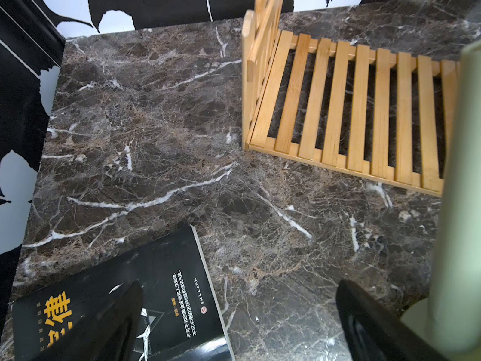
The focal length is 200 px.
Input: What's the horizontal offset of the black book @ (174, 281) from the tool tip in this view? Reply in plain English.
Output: Should be 71mm left.
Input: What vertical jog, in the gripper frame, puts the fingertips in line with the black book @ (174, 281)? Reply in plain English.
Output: You'd move 113mm down.
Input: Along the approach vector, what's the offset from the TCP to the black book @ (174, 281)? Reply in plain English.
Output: Looks like 88mm.
